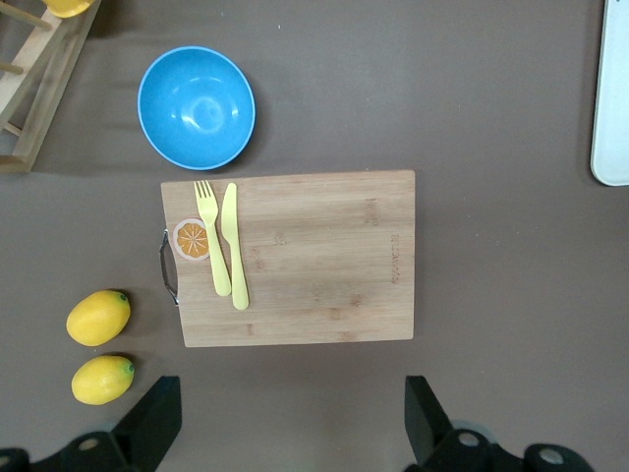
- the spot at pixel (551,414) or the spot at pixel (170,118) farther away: spot at pixel (551,414)
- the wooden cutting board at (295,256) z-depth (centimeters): 51.4
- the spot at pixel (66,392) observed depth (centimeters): 58.3
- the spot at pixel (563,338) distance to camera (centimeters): 55.0
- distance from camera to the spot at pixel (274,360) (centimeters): 56.5
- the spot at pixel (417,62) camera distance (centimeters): 46.7
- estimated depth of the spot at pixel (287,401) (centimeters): 58.1
